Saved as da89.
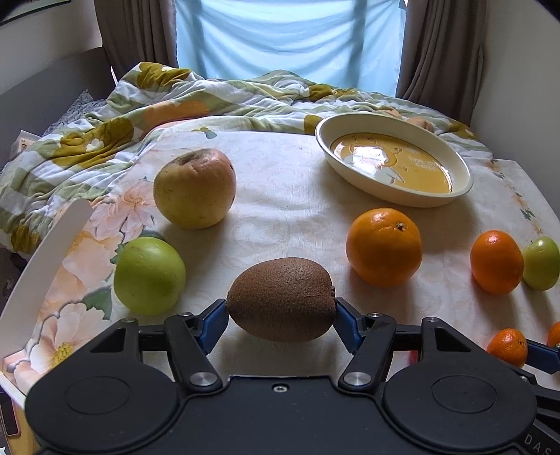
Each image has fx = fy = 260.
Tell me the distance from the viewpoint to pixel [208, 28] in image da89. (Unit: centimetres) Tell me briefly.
Somewhere near 104.7 cm.

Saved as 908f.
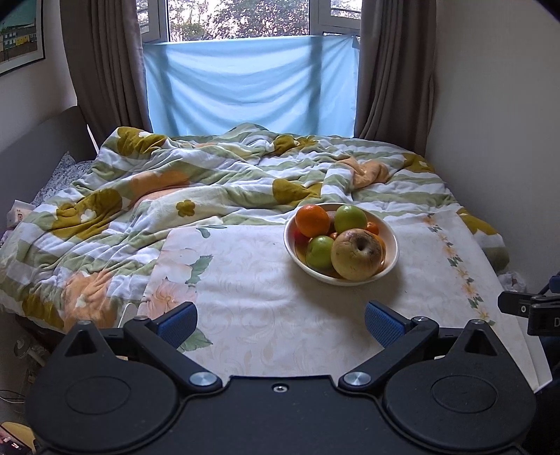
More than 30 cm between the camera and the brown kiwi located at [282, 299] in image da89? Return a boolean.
false

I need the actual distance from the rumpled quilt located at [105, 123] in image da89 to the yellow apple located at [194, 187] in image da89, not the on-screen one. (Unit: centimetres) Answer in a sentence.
They're about 85.5 cm apart.

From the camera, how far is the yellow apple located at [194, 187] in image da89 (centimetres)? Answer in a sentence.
The camera is 17.8 cm from the yellow apple located at [194, 187] in image da89.

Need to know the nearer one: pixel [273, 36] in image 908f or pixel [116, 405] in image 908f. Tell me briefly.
Pixel [116, 405] in image 908f, I think.

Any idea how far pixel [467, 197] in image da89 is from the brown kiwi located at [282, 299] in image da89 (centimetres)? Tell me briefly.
Roughly 28.2 cm.

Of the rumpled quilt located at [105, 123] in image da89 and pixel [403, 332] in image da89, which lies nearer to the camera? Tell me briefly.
Pixel [403, 332] in image da89, it seems.

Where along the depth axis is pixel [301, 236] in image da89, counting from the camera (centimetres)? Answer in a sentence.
Its depth is about 21.3 cm.

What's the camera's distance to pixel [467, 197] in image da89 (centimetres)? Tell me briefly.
Depth: 25.9 cm.

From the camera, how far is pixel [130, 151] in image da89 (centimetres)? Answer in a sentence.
Its depth is about 70.3 cm.

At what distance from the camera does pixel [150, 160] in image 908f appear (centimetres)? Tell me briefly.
92.0 cm, roughly.

